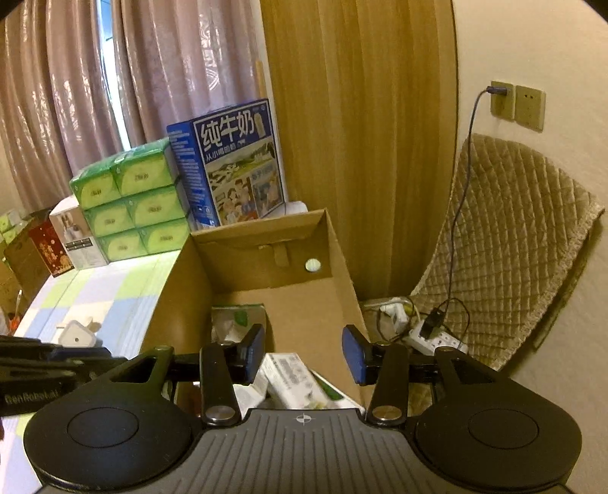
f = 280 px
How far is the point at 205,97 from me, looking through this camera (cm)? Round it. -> 119 cm from the camera.
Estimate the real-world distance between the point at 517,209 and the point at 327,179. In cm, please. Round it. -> My estimate is 46 cm.
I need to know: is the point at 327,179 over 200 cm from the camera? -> no
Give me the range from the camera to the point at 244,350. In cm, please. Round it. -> Somewhere near 10 cm.
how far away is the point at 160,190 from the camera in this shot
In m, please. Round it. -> Depth: 0.52 m.
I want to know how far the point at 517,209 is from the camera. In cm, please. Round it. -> About 45 cm from the camera.
